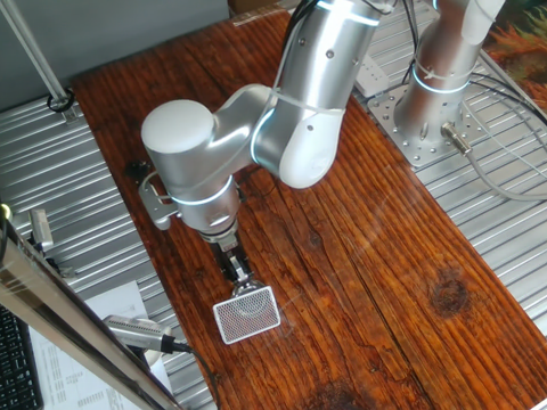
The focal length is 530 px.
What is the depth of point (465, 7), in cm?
91.3
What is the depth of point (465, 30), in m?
0.959
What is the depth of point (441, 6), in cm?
95.0
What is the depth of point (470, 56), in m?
1.033
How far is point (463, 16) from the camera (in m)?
0.930
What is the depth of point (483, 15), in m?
0.927
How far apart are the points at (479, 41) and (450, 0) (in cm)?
12.3
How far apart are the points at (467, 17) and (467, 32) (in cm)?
4.2
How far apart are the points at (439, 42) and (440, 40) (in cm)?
0.6
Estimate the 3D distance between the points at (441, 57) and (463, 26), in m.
0.090
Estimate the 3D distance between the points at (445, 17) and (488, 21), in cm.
7.9
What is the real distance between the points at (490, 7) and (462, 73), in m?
0.166
